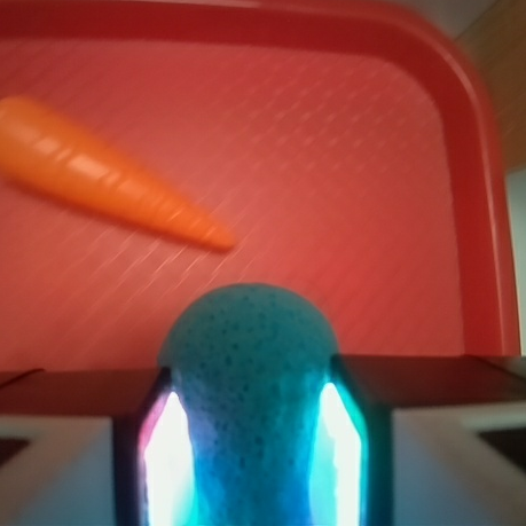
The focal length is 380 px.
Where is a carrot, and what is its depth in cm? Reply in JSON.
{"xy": [89, 171], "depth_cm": 13.6}
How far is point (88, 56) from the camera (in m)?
0.158
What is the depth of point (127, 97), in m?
0.159
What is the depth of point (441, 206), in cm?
18.1
